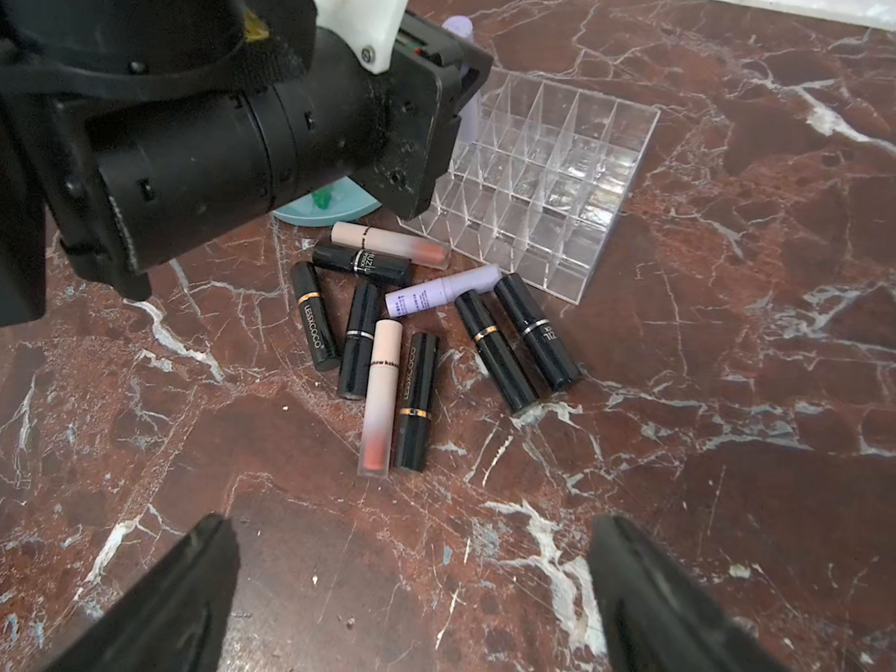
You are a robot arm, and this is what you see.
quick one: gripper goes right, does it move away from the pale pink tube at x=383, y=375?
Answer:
yes
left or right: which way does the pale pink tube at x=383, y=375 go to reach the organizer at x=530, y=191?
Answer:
right
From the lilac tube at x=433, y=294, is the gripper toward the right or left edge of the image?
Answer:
left
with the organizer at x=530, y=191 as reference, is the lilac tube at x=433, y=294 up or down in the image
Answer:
down
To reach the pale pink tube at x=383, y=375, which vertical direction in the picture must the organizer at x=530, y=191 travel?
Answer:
down
